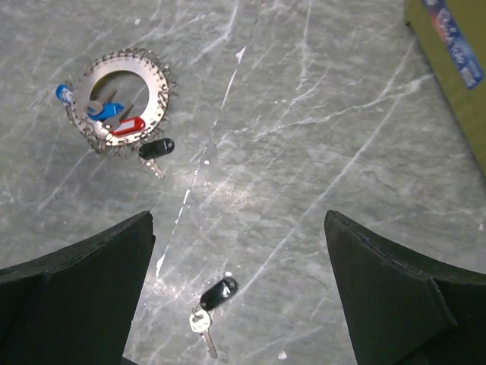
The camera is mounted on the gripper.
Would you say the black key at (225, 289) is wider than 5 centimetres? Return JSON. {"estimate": false}
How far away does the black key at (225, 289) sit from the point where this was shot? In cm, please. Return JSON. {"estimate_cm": 34.9}
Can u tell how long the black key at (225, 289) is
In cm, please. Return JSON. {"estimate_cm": 5.0}
